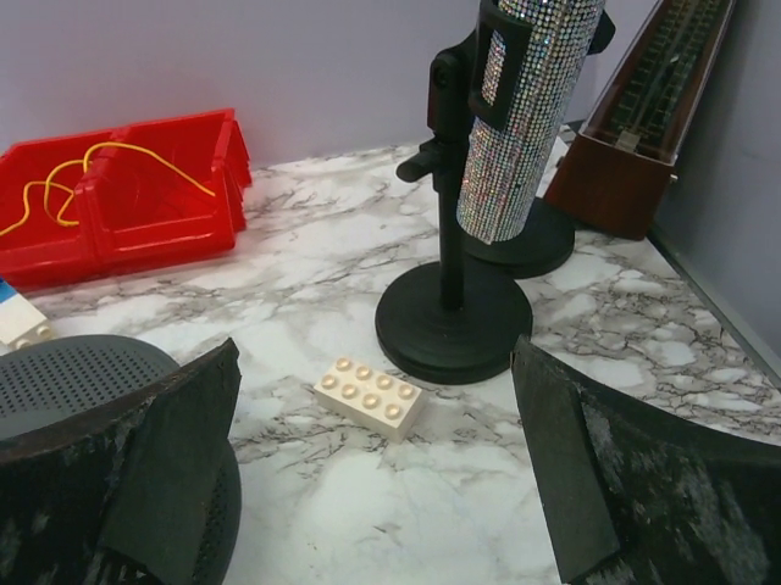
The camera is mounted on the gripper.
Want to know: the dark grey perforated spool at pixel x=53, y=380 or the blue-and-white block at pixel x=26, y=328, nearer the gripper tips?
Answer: The dark grey perforated spool.
